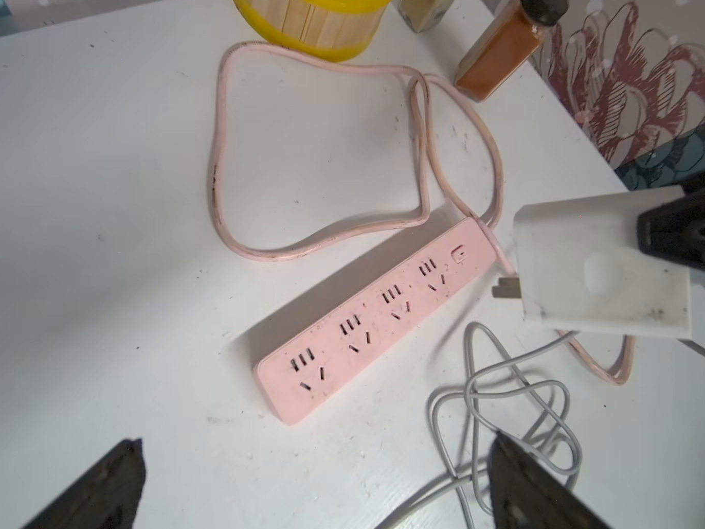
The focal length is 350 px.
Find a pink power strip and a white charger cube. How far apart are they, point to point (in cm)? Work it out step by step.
Pink power strip: pixel (315, 364), depth ≈ 23.2 cm
White charger cube: pixel (593, 284), depth ≈ 14.5 cm
Difference across the image ≈ 12.8 cm
Depth difference = 23.2 - 14.5 = 8.7 cm
Total distance = √(difference across the image² + depth difference²) = √(12.8² + 8.7²) = 15.5 cm
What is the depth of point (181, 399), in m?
0.227
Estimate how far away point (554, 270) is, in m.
0.154
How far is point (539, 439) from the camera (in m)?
0.298
